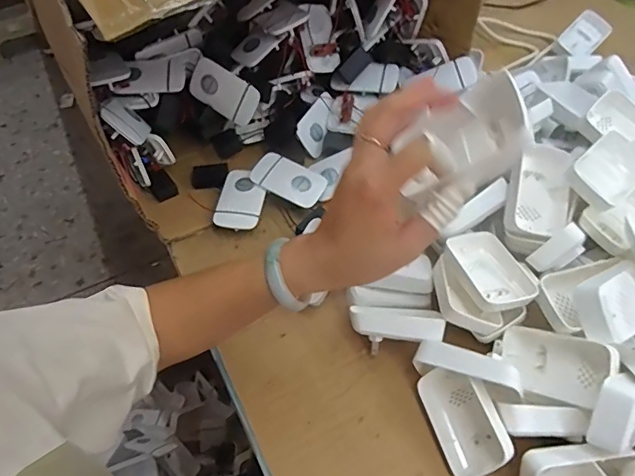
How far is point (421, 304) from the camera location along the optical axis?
20.63 inches

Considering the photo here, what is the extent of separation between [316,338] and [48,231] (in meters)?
1.41

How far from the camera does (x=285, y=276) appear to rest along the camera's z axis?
14.25 inches

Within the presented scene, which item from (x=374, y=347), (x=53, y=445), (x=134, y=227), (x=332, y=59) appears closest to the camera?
(x=53, y=445)

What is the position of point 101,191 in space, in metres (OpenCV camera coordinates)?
(-0.770, -0.166, 1.646)

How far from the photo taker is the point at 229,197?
62.0 centimetres

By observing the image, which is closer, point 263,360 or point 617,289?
point 617,289

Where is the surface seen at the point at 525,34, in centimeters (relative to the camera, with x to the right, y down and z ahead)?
(38.5, -37.9, 91.3)

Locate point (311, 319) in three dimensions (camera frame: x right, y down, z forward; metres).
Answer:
(-0.007, 0.091, 0.528)

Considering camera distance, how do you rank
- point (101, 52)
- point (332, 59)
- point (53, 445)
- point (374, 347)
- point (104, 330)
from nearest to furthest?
point (53, 445) → point (104, 330) → point (374, 347) → point (101, 52) → point (332, 59)

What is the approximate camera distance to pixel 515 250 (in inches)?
21.11

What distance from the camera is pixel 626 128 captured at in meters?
0.58

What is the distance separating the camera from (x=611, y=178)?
1.636 feet

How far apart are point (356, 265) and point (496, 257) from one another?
257 millimetres

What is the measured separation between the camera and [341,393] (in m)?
0.48

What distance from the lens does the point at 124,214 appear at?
1592mm

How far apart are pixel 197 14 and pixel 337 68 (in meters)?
0.21

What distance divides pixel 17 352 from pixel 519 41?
0.93m

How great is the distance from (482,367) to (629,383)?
10.9 centimetres

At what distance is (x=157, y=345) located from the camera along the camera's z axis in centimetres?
40.0

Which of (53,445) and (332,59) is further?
(332,59)

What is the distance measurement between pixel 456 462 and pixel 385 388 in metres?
0.09

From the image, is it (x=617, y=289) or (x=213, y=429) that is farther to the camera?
(x=213, y=429)
